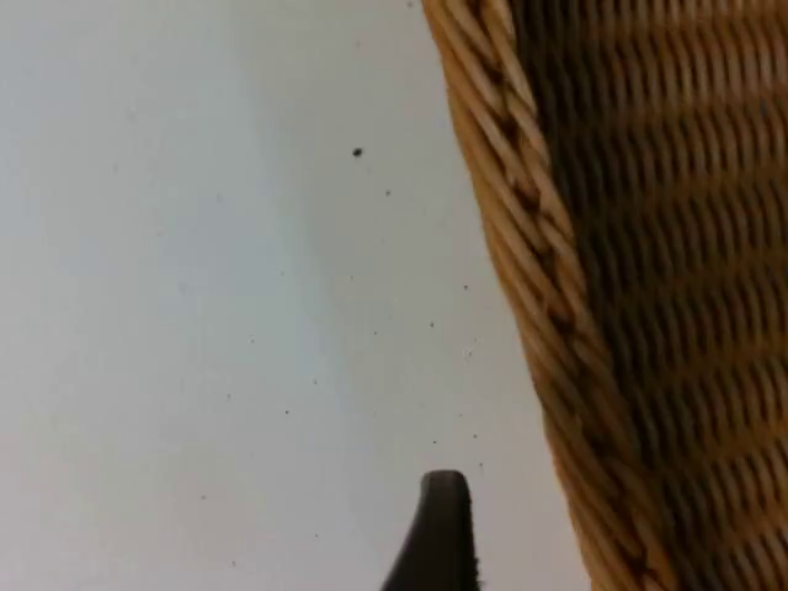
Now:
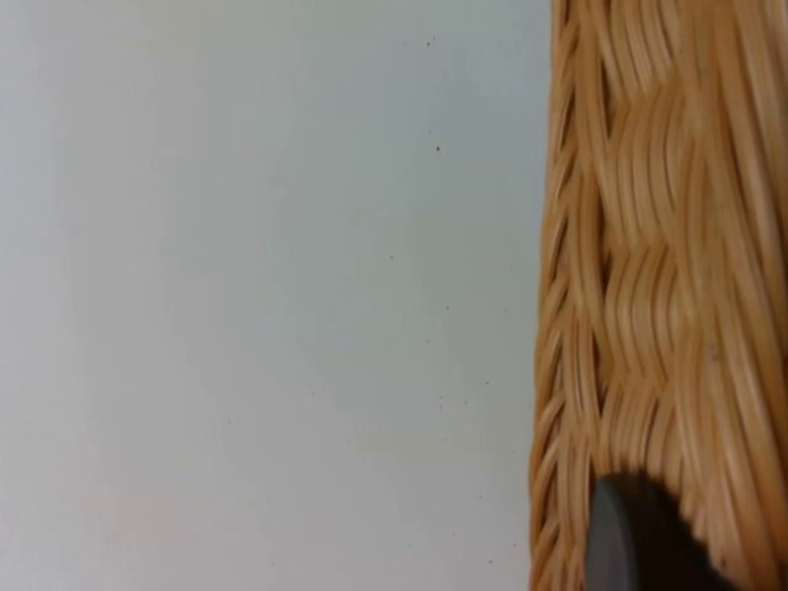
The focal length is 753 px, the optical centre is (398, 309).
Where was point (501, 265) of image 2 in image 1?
[192, 21]
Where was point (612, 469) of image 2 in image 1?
moved
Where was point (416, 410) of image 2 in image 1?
[133, 257]
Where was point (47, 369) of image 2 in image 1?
out of view
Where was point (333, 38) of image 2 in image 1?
out of view
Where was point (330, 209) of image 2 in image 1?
out of view
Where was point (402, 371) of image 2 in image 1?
[94, 212]
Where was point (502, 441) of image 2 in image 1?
[266, 259]
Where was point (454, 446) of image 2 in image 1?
[201, 286]
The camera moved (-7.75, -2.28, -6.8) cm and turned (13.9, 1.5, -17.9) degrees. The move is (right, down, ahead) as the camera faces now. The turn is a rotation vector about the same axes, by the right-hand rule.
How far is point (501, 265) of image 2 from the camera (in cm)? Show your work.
Same point in image 1: (192, 21)
Lens distortion: small
With the camera's turn undone = (192, 21) rotated by (-13.9, -1.5, 17.9) degrees = (251, 164)
Parallax in x = 251 - 501 = -250 px
Pixels from centre = 251 - 398 = -147 px
Depth = (focal length · move right - pixels from centre · move ahead) / parallax = (753 · (-7.75) - (-147) · (-6.8)) / (-250) = (-5835.75 - 999.6) / (-250) = -6835.35 / (-250) = 27.3 cm
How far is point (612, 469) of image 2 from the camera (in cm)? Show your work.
Same point in image 1: it moved, so can't triangulate
Depth by eye ≈ 11.7 cm
